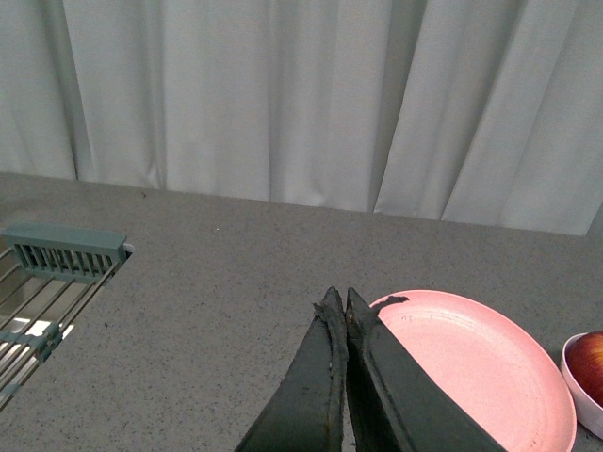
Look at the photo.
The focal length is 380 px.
**Question:** Say how far the surface at x=16, y=92 is from the surface at x=316, y=326.
A) 0.469 m
B) 0.269 m
C) 0.817 m
**Answer:** C

**Question:** Does the surface at x=16, y=92 fall at a range of less than 1.2 m from the camera?
A) Yes
B) No
**Answer:** A

**Question:** the depth at the surface at x=316, y=326?
A) 0.040 m
B) 0.082 m
**Answer:** B

**Question:** Could you tell me how far apart the surface at x=422, y=306 and the surface at x=429, y=407 really are?
A) 0.147 m
B) 0.084 m
C) 0.449 m
D) 0.257 m
**Answer:** C

**Question:** How far off is the surface at x=422, y=306 from whoever took this picture?
A) 0.278 m
B) 0.160 m
C) 0.092 m
D) 0.484 m
**Answer:** D

